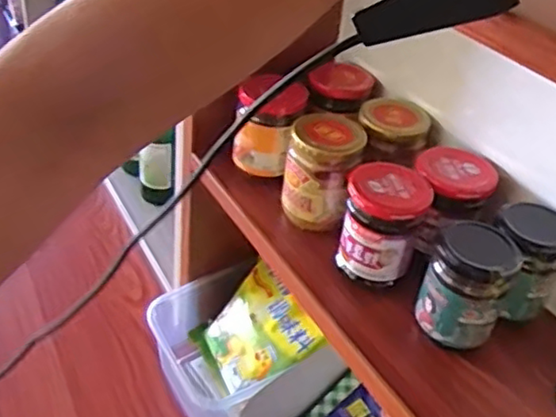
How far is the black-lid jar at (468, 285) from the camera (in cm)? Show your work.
Opposite edges: (491, 225), (437, 342)
Physical size ~ 9.6 cm
Size in pixels = sqrt((491 - 437)**2 + (342 - 225)**2) = 129 px
Focal length ~ 630 px
Distance = focal length * physical size / size in pixels = 630 * 9.6 / 129 = 46.9 cm
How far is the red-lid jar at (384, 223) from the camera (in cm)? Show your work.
Opposite edges: (394, 163), (375, 285)
Physical size ~ 10.1 cm
Size in pixels = sqrt((394 - 375)**2 + (285 - 163)**2) = 123 px
Distance = focal length * physical size / size in pixels = 630 * 10.1 / 123 = 51.7 cm
